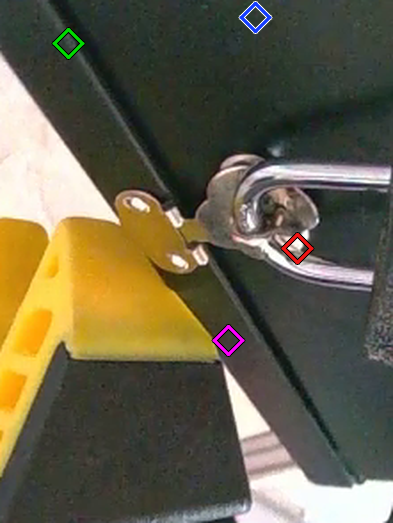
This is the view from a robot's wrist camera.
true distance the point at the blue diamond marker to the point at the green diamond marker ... 1.2 in
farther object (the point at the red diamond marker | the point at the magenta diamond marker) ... the point at the magenta diamond marker
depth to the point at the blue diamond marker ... 3.9 in
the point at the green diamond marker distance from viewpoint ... 4.3 in
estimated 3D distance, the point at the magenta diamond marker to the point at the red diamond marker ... 1.6 in
